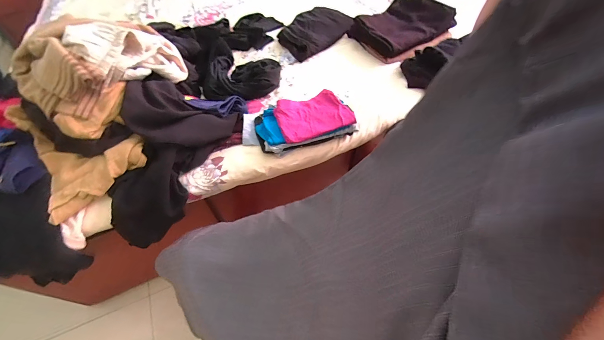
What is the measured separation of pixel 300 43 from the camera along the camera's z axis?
0.935 m

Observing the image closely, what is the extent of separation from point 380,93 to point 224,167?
530 mm

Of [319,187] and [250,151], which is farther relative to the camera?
[319,187]

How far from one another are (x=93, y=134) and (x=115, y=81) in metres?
0.139

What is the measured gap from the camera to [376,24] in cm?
100.1

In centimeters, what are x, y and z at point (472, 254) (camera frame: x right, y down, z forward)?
(9.8, 4.9, 15.0)

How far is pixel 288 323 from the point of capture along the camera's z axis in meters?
0.324

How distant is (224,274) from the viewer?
0.441m

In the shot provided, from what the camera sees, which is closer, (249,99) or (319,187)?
(249,99)

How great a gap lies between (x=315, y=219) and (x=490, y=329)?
28.7 centimetres

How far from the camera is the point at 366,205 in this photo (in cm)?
31.6

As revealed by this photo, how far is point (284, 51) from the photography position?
99.2cm

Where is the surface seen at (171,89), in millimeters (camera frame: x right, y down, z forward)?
(-336, -207, 666)

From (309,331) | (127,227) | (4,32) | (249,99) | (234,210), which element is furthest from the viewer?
(4,32)

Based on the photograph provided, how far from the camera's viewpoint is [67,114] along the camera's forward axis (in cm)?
54.2

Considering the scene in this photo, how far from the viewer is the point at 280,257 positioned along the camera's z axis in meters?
0.407

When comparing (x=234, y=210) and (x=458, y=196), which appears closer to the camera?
(x=458, y=196)

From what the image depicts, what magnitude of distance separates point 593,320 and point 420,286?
0.084 m

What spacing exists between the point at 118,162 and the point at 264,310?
1.440ft

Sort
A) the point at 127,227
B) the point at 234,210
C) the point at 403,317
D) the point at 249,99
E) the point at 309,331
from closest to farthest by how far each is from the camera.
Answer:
the point at 403,317 < the point at 309,331 < the point at 127,227 < the point at 249,99 < the point at 234,210

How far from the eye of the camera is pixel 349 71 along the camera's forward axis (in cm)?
86.7

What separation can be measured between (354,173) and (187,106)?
1.656 feet

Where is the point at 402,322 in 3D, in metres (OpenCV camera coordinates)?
(0.073, 0.110, 0.188)
